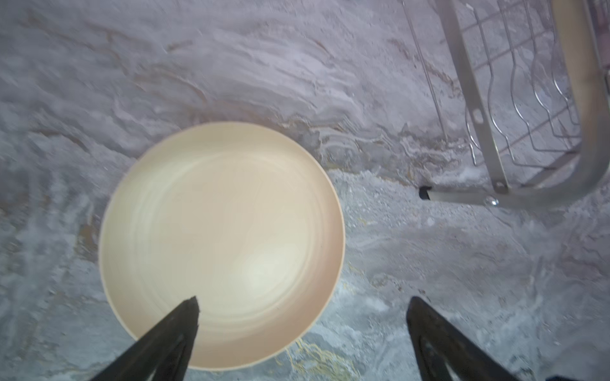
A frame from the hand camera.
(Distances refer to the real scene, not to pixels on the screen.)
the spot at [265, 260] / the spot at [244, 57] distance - 187 millimeters
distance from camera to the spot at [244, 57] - 203 millimeters
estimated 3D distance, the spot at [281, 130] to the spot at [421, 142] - 170 millimeters
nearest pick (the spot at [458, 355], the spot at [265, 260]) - The spot at [458, 355]
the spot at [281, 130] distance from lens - 217 millimeters
